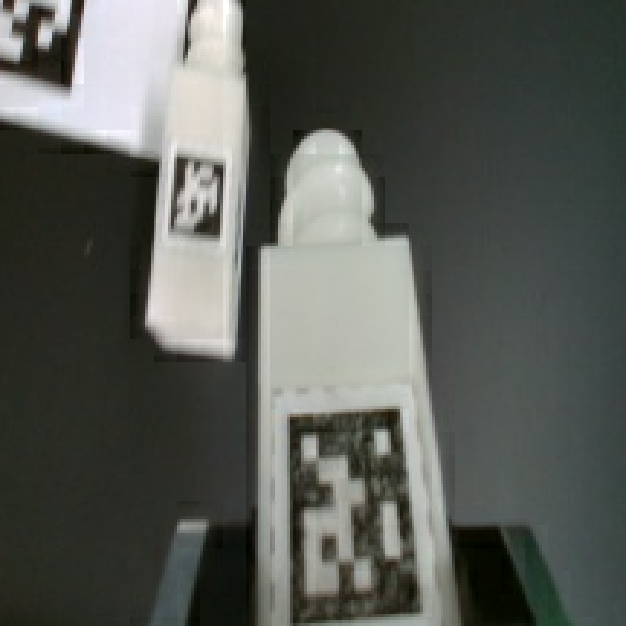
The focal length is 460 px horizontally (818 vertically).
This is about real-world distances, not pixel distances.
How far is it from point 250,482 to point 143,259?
0.073m

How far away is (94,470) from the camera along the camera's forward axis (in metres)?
0.191

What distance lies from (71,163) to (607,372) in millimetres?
254

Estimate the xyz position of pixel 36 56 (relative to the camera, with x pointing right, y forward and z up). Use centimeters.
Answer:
(-12.6, 21.0, 6.6)

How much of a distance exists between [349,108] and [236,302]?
78 millimetres

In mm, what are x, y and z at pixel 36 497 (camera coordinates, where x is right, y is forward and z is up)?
(-112, 188, -42)

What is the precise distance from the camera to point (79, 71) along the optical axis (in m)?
0.211

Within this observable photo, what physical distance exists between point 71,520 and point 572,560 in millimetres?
216

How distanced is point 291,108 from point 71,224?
10.2 cm

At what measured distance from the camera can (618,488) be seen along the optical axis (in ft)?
0.692

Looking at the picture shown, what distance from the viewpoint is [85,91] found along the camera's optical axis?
0.211 metres

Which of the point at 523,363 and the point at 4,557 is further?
the point at 523,363

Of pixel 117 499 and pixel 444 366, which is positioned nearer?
pixel 117 499

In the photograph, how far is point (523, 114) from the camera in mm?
230

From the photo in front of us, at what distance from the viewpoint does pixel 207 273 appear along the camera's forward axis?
6.90 inches

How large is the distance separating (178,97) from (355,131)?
0.083 m

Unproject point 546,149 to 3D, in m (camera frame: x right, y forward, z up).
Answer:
(0.117, 0.229, 0.046)

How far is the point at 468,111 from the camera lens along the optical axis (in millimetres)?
227

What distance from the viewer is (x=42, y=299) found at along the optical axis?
0.198m

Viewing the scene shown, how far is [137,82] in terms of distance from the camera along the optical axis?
0.699 feet
